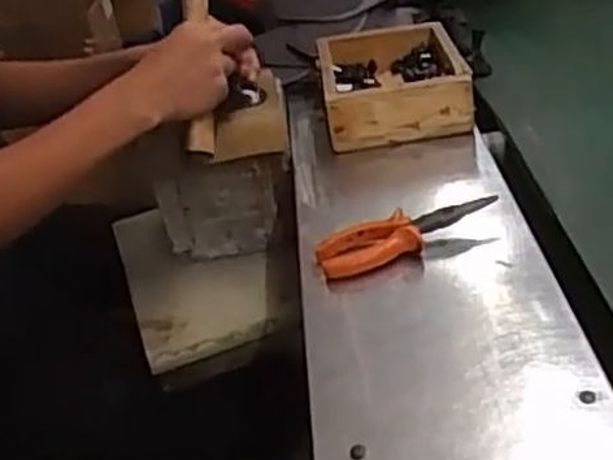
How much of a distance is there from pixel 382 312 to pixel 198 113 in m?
0.316

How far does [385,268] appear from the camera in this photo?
691 millimetres

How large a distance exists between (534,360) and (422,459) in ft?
0.368

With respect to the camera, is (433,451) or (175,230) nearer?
(433,451)

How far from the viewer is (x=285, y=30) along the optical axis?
43.79 inches

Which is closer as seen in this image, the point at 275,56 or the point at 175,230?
the point at 175,230

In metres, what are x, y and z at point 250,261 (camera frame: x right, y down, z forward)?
(-0.062, 0.035, 0.966)

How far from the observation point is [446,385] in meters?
0.567

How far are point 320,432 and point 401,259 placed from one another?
18.7 cm

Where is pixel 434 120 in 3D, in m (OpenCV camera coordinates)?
(0.133, -0.114, 0.864)

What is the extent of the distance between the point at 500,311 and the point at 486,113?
366mm

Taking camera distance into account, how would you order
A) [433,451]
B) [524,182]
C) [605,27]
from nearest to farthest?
[433,451] < [524,182] < [605,27]

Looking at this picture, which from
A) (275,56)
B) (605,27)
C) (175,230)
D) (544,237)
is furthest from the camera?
(605,27)

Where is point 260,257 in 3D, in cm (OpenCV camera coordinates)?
(-5.0, 3.1, 96.6)

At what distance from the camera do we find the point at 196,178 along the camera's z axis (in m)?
0.912

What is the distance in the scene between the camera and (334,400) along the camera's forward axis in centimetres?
58.4

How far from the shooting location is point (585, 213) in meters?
0.838

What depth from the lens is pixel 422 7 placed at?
1084 millimetres

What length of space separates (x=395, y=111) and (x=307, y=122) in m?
0.229

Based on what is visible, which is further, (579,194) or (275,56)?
(275,56)

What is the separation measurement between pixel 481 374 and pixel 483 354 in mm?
20

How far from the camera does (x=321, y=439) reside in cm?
55.3

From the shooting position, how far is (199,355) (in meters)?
0.871
